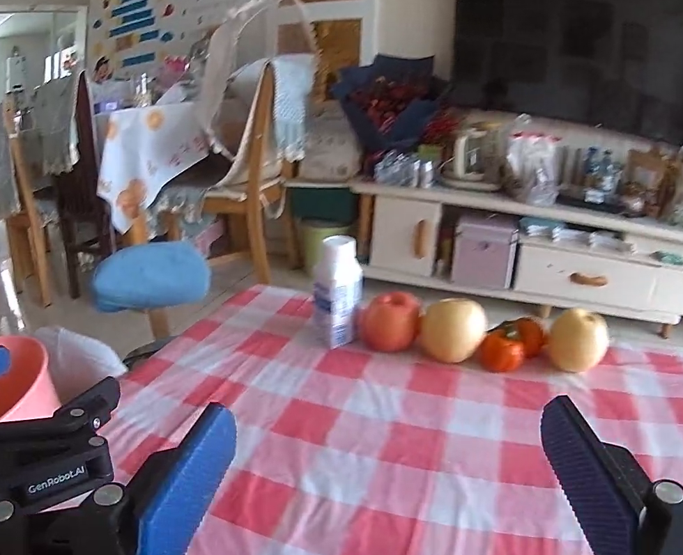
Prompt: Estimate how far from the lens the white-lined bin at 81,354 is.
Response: 488 millimeters or so.

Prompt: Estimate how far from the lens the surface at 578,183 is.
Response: 1509 millimeters or so.

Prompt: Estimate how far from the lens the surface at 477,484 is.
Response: 326 millimeters or so.

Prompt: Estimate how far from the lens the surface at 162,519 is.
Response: 72 millimeters or so.

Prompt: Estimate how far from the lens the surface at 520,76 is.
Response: 1430 millimeters or so.

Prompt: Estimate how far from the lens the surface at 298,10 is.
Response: 1467 millimeters or so.

